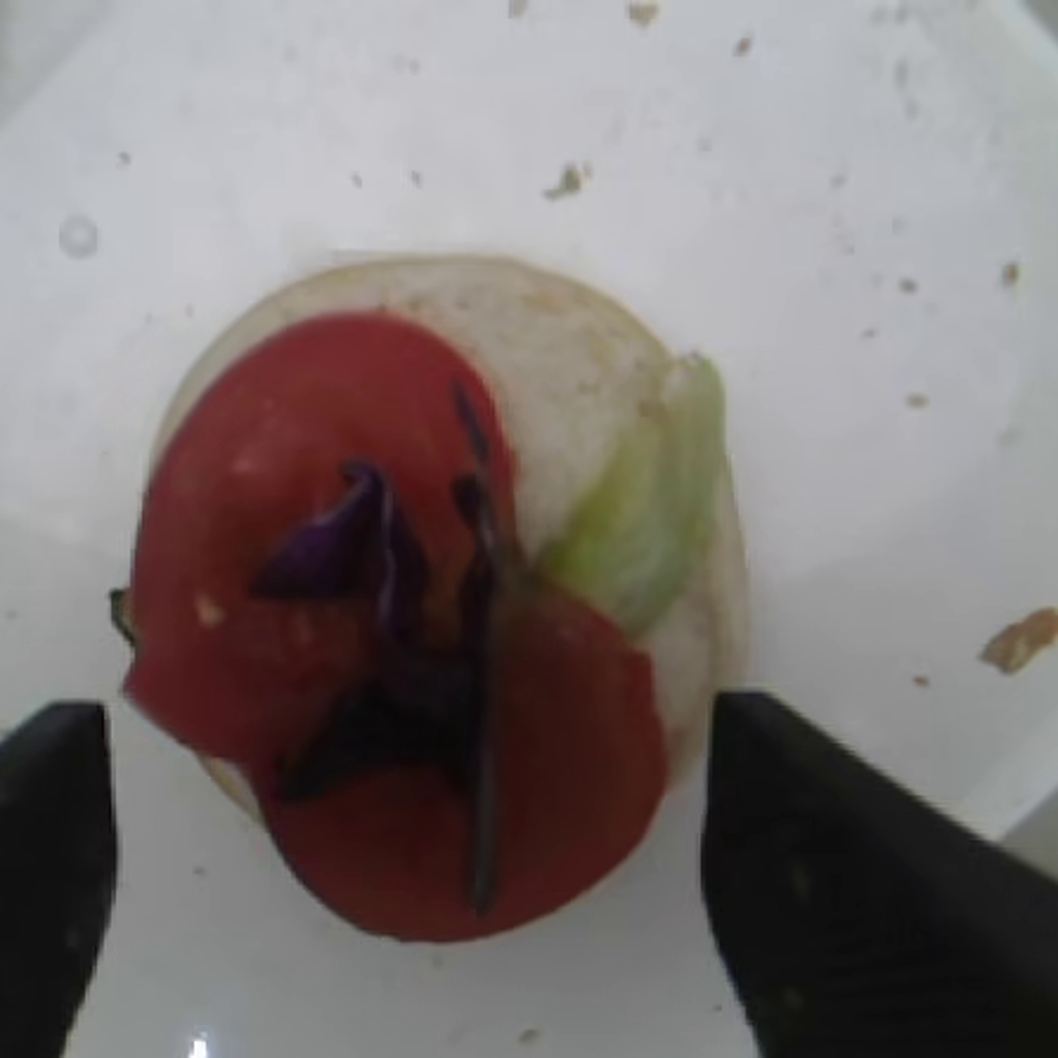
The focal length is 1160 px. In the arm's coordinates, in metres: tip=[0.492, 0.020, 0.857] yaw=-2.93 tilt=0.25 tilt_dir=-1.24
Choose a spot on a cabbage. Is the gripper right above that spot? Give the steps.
Cabbage: pixel (394, 652)
Where the gripper would land: (415, 690)
Error right in the image ≈ -0.003 m
Error up in the image ≈ 0.006 m
Image right, in the arm's axes = (cos(yaw), sin(yaw)) = (cos(-2.93), sin(-2.93)) = (-0.978, -0.210)
Image up, in the arm's axes = (-sin(yaw), cos(yaw)) = (0.210, -0.978)
Move = error right · image right + error up · image up = -0.003 · (-0.978, -0.210) + 0.006 · (0.210, -0.978) = (0.004, -0.005) m
Target = tip + move = (0.492, 0.020) + (0.004, -0.005) = (0.496, 0.015) m
Length of the move = √(0.004² + (-0.005)²) = 0.006 m
Lined up (within 0.02 m)? 0.006 < 0.02, so yes
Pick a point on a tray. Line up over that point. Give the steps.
Tray: pixel (872, 285)
Where the gripper would land: (415, 690)
Error right in the image ≈ 0.067 m
Error up in the image ≈ 0.055 m
Image right, in the arm's axes = (cos(yaw), sin(yaw)) = (cos(-2.93), sin(-2.93)) = (-0.978, -0.210)
Image up, in the arm's axes = (-sin(yaw), cos(yaw)) = (0.210, -0.978)
Move = error right · image right + error up · image up = 0.067 · (-0.978, -0.210) + 0.055 · (0.210, -0.978) = (-0.054, -0.068) m
Target = tip + move = (0.492, 0.020) + (-0.054, -0.068) = (0.438, -0.048) m
Length of the move = √((-0.054)² + (-0.068)²) = 0.087 m
Lined up before moving (within 0.02 m)? 0.087 ≥ 0.02, so no
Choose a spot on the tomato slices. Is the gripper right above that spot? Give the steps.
Tomato slices: pixel (382, 848)
Where the gripper would land: (415, 690)
Error right in the image ≈ -0.005 m
Error up in the image ≈ -0.022 m
Image right, in the arm's axes = (cos(yaw), sin(yaw)) = (cos(-2.93), sin(-2.93)) = (-0.978, -0.210)
Image up, in the arm's axes = (-sin(yaw), cos(yaw)) = (0.210, -0.978)
Move = error right · image right + error up · image up = -0.005 · (-0.978, -0.210) + (-0.022) · (0.210, -0.978) = (0.000, 0.023) m
Target = tip + move = (0.492, 0.020) + (0.000, 0.023) = (0.492, 0.043) m
Length of the move = √(0.000² + 0.023²) = 0.023 m
Lined up (within 0.02 m)? 0.023 ≥ 0.02, so no
